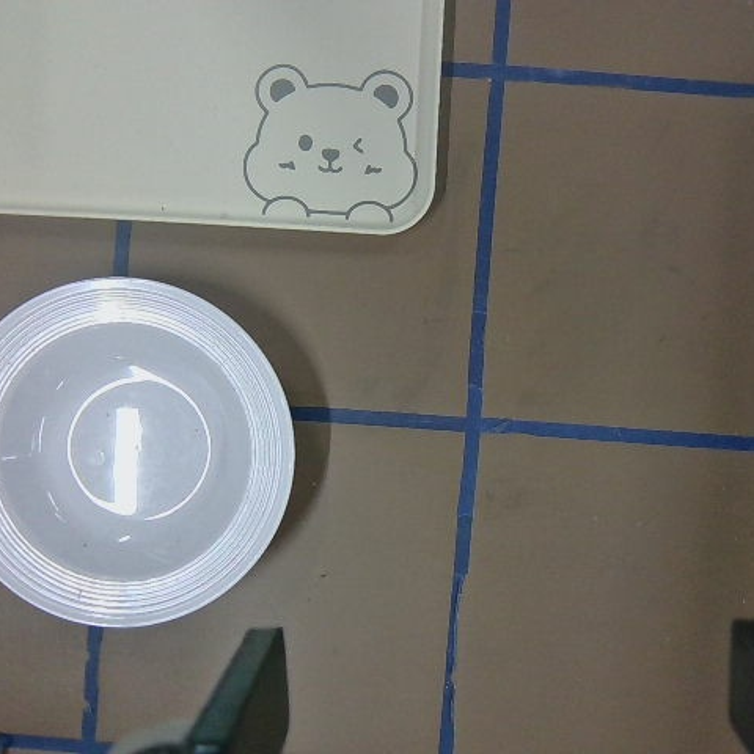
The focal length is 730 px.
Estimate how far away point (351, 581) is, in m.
0.498
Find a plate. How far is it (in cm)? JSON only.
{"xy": [120, 451], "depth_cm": 49.1}
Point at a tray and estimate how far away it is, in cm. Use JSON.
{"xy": [274, 113], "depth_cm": 48.9}
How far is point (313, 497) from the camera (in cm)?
49.7
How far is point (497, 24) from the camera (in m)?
0.491
